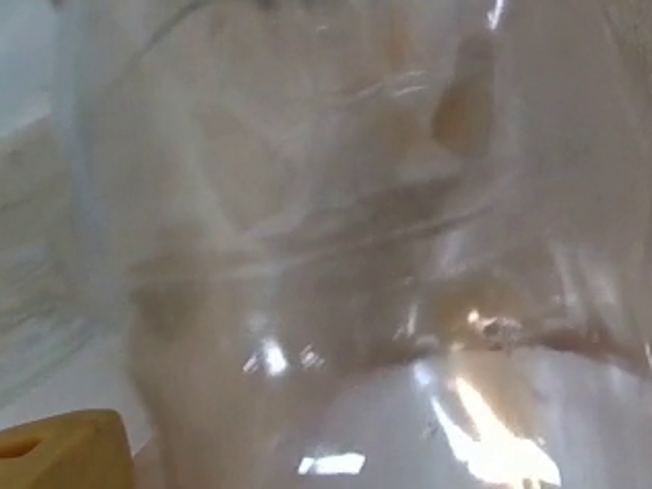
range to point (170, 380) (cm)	14
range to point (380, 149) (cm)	11
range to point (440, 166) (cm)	11
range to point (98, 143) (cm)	13
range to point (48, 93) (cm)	13
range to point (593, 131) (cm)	11
